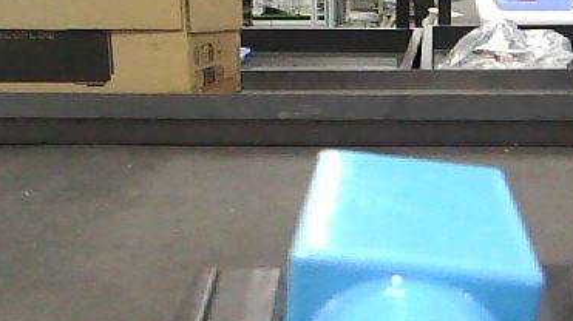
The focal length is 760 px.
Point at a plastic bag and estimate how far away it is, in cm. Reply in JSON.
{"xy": [496, 43], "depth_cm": 174.0}
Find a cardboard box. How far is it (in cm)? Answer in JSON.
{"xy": [2, 13], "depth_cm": 104.3}
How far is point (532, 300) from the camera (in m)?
0.09
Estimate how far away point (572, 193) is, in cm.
88.3
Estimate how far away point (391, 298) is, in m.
0.09
